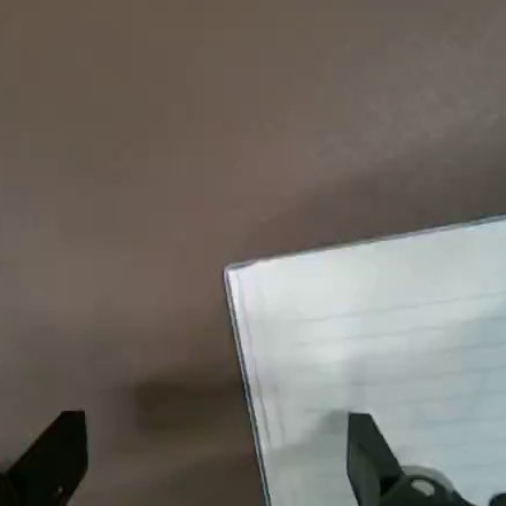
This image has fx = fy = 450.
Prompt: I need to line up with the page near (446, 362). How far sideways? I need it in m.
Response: right by 0.079 metres

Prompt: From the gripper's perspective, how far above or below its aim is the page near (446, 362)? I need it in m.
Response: up by 0.021 metres

